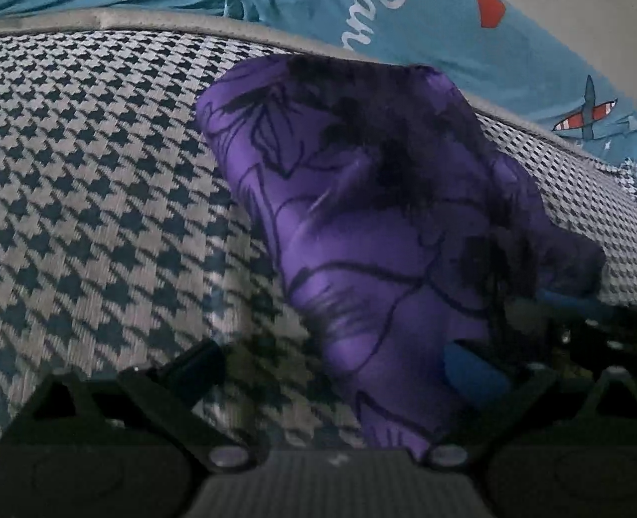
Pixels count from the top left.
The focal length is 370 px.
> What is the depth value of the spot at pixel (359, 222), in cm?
Depth: 16 cm.
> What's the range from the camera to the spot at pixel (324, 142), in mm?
Somewhere near 183 mm.
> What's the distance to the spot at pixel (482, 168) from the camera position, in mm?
I'd estimate 247 mm.
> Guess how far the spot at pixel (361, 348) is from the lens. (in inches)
5 in, roughly.
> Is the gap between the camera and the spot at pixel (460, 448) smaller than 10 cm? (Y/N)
Y
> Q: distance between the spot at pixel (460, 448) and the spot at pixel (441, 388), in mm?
roughly 76 mm
